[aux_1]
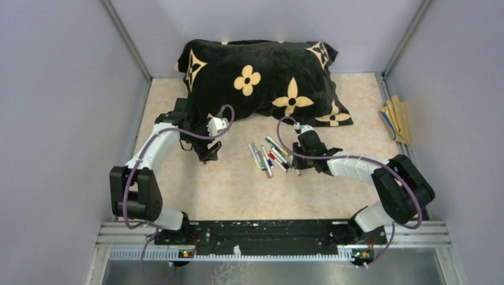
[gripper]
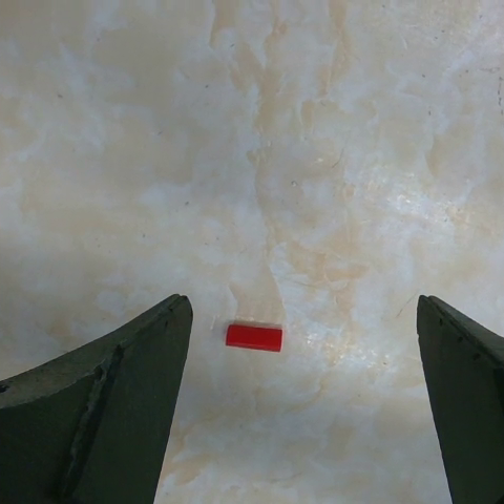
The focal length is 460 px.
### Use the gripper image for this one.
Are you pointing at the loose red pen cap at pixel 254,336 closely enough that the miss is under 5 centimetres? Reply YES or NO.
NO

